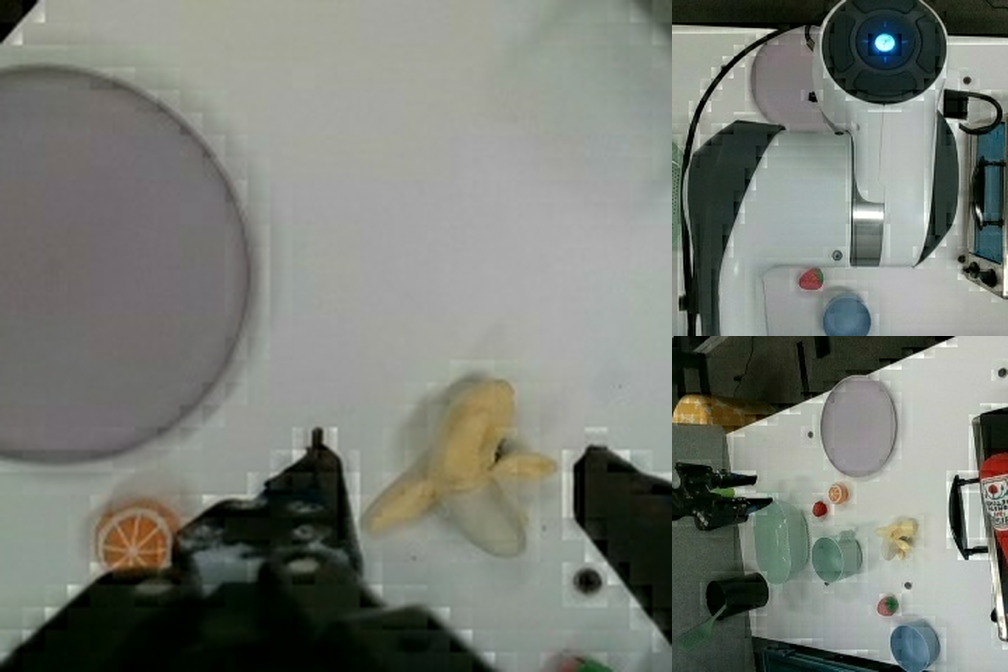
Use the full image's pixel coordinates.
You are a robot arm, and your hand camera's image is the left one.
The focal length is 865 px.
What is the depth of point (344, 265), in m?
0.565
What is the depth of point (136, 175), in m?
0.551
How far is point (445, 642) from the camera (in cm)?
8.4
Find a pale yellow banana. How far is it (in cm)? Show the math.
Position in the image: (457, 465)
Opposite edges: (431, 452), (521, 524)
Size in pixels = sqrt((521 - 431)^2 + (524 - 452)^2) = 115 px
Physical size ≈ 7.6 cm
Depth = focal length * physical size / size in pixels = 865 * 7.6 / 115 = 57.2 cm
